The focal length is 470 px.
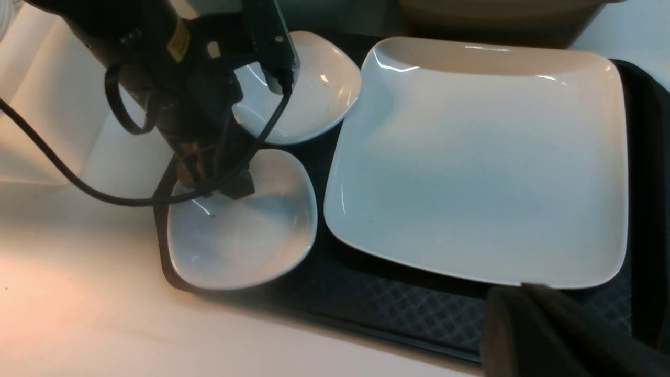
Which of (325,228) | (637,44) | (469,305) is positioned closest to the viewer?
(469,305)

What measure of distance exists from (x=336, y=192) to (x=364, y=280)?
0.266 feet

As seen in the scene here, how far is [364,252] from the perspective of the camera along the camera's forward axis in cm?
39.5

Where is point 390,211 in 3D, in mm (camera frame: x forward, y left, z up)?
(413, -40, -12)

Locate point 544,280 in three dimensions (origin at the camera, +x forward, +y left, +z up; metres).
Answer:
(0.366, -0.153, -0.064)

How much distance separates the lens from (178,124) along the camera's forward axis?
1.063 ft

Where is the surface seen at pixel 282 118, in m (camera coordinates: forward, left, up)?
(0.469, 0.061, 0.078)

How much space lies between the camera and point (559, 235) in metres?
0.382

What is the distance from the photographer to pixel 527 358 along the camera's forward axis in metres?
0.084

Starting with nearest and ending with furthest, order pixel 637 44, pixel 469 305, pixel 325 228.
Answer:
pixel 469 305
pixel 325 228
pixel 637 44

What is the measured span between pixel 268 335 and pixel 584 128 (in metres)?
0.327

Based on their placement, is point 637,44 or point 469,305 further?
point 637,44

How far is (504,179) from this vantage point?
0.413 m

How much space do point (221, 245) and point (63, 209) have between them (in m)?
0.183

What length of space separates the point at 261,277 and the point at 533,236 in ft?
0.722

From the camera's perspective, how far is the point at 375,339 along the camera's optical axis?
1.199 feet

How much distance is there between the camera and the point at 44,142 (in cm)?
42.7

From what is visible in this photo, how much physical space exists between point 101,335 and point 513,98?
0.423 meters

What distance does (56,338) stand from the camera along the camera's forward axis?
0.405 metres

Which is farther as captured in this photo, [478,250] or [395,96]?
[395,96]

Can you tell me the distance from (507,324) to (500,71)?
0.416m

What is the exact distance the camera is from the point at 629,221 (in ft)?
1.246

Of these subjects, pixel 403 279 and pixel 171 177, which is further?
pixel 171 177
